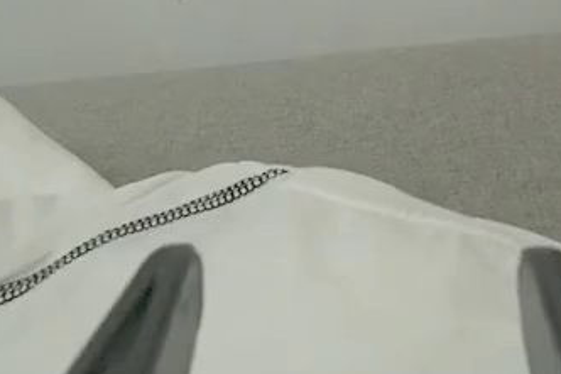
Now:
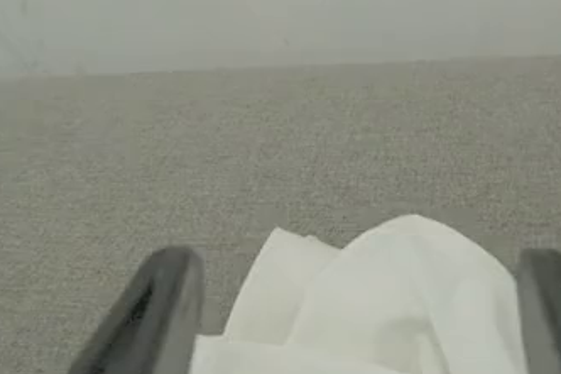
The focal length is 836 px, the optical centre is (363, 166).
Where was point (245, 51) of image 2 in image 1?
[111, 62]
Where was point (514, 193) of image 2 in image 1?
[349, 172]
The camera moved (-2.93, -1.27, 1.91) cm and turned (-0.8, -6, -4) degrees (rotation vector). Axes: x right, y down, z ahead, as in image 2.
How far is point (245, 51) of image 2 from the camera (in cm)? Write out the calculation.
Match in image 1: (111, 62)
Lens distortion: small
Without the rotation = (111, 62) rotated by (0.8, 6, 4) degrees = (211, 39)
Shift in x = 211 - 245 = -34 px
Pixels from centre = 211 - 363 = -152 px
Depth = (focal length * move right - pixels from centre * move ahead) / shift = (836 * (-2.93) - (-152) * 1.91) / (-34) = (-2449.48 - (-290.32)) / (-34) = -2159.16 / (-34) = 63.5 cm
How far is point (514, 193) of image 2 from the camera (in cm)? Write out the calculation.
Match in image 1: (349, 172)
Lens distortion: small
Without the rotation = (349, 172) rotated by (0.8, 6, 4) degrees = (437, 162)
Shift in x = 437 - 514 = -77 px
Pixels from centre = 437 - 363 = 74 px
Depth = (focal length * move right - pixels from centre * move ahead) / shift = (836 * (-2.93) - 74 * 1.91) / (-77) = (-2449.48 - 141.34) / (-77) = -2590.82 / (-77) = 33.6 cm
